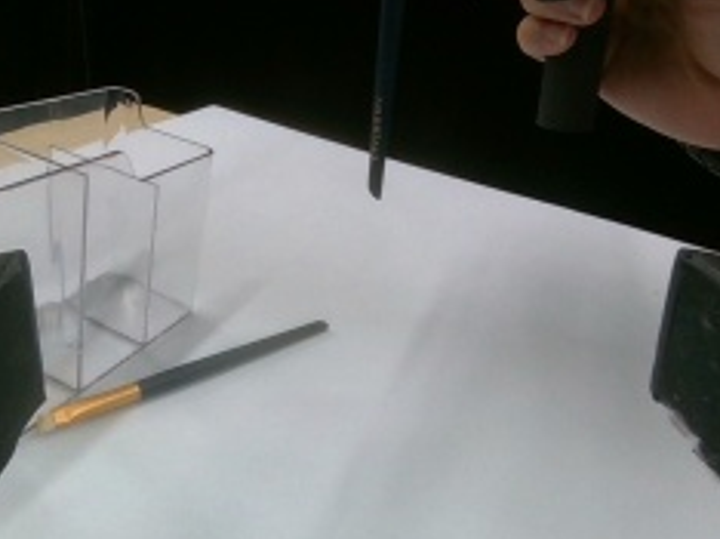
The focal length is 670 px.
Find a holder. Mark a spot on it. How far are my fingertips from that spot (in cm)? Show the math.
Where the fingertips would meet: at (334, 278), depth ≈ 11.4 cm
Holder: at (41, 220), depth ≈ 21.2 cm
Forward = object depth - fingertip depth = 21.2 - 11.4 = 9.8 cm
Right of the fingertips ≈ -8.5 cm
Down from the fingertips ≈ -1.2 cm
Total distance = √(forward² + right² + down²) = √(9.8² + (-8.5)² + (-1.2)²) = 13.0 cm
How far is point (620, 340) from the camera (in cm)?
37.6
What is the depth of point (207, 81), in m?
1.39
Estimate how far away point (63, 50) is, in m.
1.46
